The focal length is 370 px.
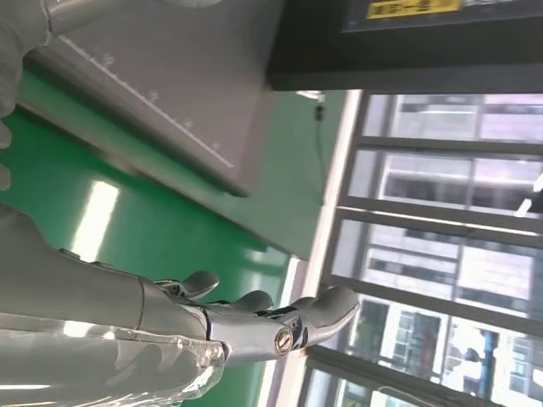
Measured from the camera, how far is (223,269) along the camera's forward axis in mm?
550

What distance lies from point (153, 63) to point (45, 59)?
0.088 metres

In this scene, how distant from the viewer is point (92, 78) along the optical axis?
0.827 feet

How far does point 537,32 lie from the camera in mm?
343

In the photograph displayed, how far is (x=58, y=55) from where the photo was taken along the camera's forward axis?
230mm

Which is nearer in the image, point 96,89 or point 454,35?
point 96,89

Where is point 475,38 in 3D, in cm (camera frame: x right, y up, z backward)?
(20.0, 16.2, -36.4)

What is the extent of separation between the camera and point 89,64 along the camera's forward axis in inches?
9.76

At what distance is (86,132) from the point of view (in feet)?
0.950

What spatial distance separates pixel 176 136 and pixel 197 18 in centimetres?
11.1

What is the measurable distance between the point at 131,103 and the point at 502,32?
34.8cm

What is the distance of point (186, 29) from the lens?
32.5cm

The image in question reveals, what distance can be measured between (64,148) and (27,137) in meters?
0.030

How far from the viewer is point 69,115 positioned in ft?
0.897

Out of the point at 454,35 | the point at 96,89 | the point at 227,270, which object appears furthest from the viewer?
the point at 227,270

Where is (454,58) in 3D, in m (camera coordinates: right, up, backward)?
(0.182, 0.144, -0.369)

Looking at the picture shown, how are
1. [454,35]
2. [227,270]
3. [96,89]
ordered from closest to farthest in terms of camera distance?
1. [96,89]
2. [454,35]
3. [227,270]

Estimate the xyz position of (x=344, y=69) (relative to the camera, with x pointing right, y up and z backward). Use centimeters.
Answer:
(8.2, 15.1, -41.3)

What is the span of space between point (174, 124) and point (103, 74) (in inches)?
3.16

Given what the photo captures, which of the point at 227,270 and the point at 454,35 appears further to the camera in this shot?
the point at 227,270

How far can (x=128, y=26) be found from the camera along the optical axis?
271 mm

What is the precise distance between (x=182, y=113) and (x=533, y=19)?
13.21 inches
